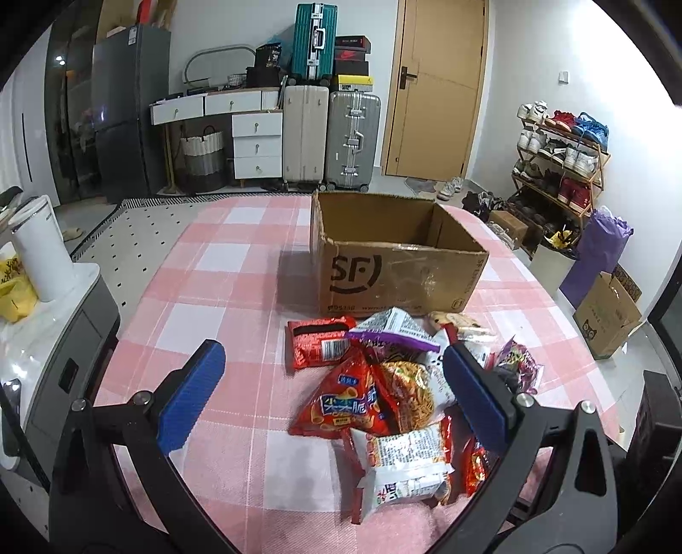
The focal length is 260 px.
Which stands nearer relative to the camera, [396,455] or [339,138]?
[396,455]

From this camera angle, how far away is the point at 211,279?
40.4 cm

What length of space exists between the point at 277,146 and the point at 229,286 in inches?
72.39

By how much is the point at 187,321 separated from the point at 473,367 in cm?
35.5

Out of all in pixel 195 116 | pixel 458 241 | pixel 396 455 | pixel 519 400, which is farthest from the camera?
pixel 195 116

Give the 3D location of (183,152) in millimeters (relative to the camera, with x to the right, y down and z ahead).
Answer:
(-1343, -1068, 1874)

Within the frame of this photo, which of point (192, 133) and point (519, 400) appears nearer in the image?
point (519, 400)

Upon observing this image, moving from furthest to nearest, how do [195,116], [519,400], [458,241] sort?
1. [195,116]
2. [458,241]
3. [519,400]

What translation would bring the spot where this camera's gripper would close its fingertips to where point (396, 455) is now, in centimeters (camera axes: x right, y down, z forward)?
(4.9, 11.2, 4.2)

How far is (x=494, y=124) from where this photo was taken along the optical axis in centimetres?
239.5

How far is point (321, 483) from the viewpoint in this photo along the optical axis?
18.5cm

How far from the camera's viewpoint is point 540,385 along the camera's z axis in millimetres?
277

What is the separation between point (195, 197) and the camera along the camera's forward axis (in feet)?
6.693

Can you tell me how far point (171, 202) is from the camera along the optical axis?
6.456 ft

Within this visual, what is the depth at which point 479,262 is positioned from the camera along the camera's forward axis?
0.324 metres

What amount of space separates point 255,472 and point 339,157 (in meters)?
2.066

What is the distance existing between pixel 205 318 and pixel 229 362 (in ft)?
0.284

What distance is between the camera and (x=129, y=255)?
4.346 ft

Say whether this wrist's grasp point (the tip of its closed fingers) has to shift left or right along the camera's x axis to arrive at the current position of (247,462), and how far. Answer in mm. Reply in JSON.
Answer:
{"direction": "left", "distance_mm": 83}

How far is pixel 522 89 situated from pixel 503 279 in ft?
9.266

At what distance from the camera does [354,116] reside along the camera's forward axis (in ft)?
5.644

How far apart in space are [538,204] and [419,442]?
9.254ft

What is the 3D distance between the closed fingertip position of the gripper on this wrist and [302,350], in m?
0.165

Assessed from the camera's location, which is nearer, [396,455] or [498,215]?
[396,455]

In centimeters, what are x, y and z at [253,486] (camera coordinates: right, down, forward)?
(-7.5, 19.3, 17.3)

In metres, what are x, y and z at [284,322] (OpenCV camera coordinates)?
(-0.070, 0.066, 0.346)

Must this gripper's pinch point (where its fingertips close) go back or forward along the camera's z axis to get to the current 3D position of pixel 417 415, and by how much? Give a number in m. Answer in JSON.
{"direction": "forward", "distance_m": 0.085}
